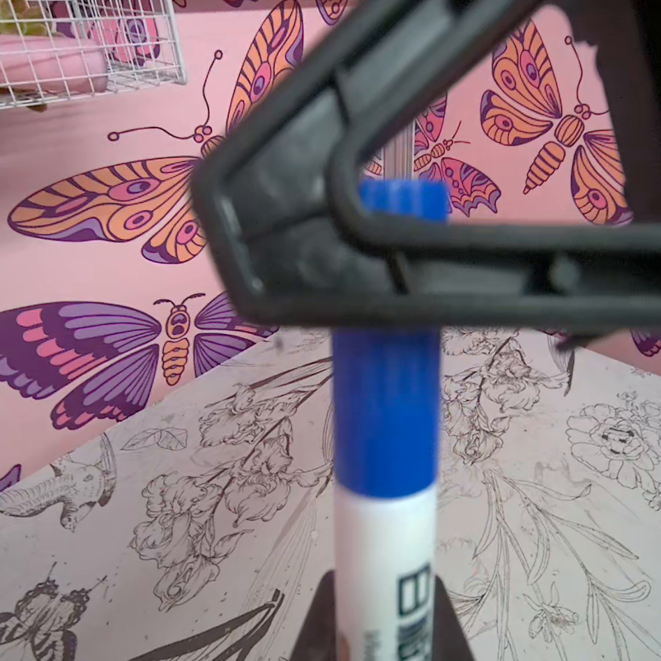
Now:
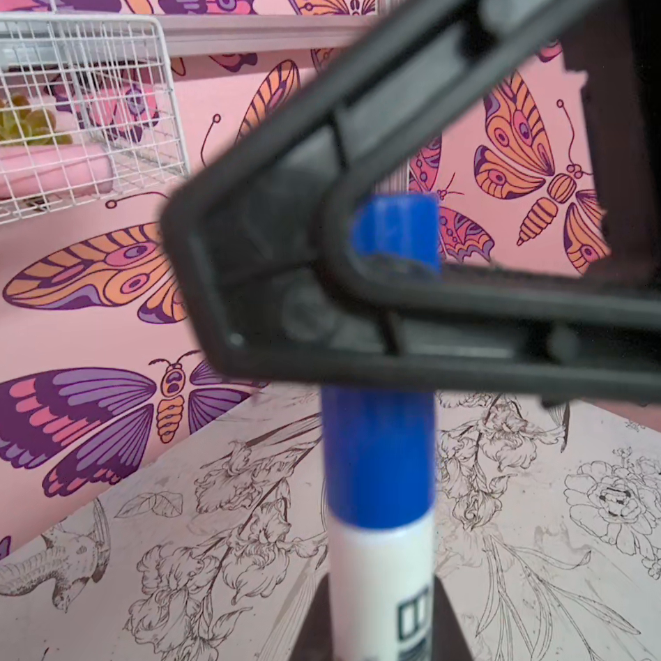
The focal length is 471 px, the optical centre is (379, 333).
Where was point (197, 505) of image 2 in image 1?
[201, 439]
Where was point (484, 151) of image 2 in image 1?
[490, 96]
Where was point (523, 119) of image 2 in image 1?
[530, 59]
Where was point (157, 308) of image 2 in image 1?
[161, 247]
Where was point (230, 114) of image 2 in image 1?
[232, 50]
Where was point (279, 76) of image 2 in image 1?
[281, 14]
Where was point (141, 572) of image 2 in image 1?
[145, 497]
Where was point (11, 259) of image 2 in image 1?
[15, 186]
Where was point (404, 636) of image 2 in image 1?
moved
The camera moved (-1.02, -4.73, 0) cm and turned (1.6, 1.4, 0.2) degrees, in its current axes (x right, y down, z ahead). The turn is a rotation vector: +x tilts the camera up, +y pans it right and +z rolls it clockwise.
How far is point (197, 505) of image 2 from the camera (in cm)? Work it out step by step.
Same point in image 1: (201, 439)
Lens distortion: small, but non-square pixels can throw off triangulation
Estimated depth ≈ 48.7 cm
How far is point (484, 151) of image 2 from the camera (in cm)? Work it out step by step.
Same point in image 1: (490, 96)
Lens distortion: small, but non-square pixels can throw off triangulation
Estimated depth ≈ 62.9 cm
